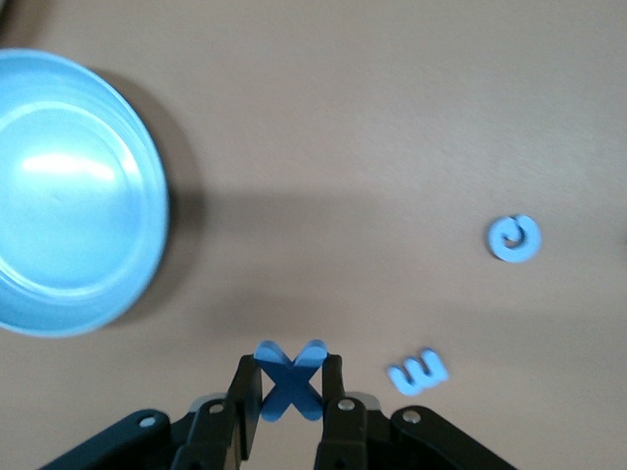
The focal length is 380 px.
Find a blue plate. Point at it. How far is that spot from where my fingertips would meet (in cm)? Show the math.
Where the fingertips would meet: pixel (290, 374), depth ~ 16.4 cm
Blue plate: pixel (83, 190), depth ~ 28.1 cm
Forward = object depth - fingertip depth = 28.1 - 16.4 = 11.7 cm
Right of the fingertips ~ -16.2 cm
Down from the fingertips ~ -9.4 cm
Total distance = sqrt(forward**2 + right**2 + down**2) = sqrt(11.7**2 + (-16.2)**2 + (-9.4)**2) = 22.1 cm
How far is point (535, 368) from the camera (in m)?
0.270
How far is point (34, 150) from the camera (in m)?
0.281
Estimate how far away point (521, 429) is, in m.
0.277
